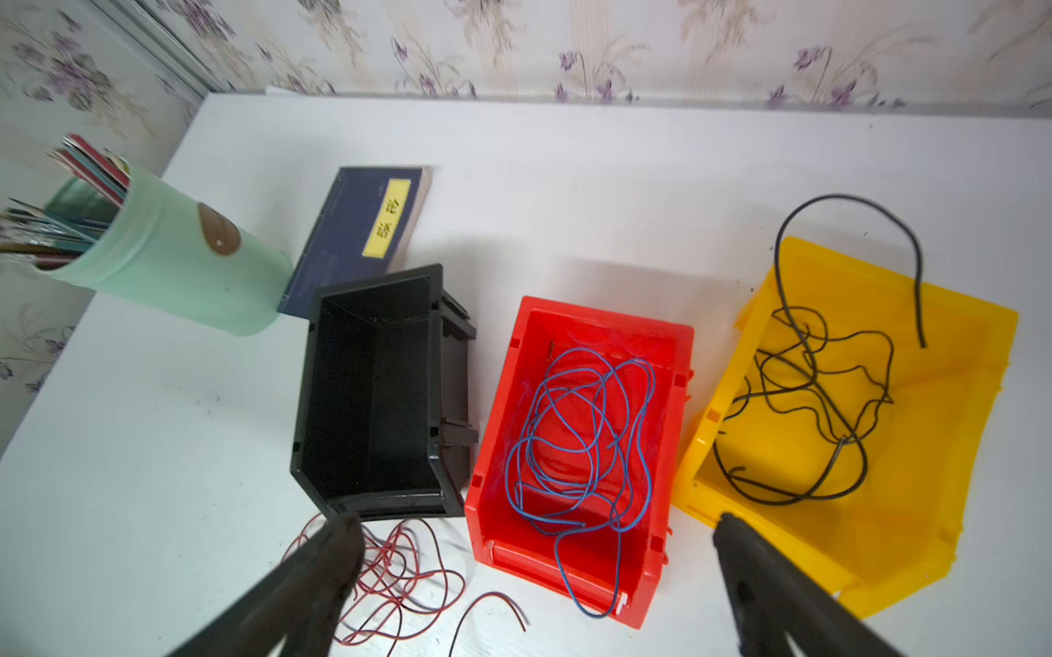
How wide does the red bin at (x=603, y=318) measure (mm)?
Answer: 117 mm
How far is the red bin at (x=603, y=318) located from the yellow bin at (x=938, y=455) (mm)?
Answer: 191 mm
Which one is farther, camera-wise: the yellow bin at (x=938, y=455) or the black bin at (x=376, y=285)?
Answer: the black bin
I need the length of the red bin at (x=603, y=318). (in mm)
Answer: 180 mm
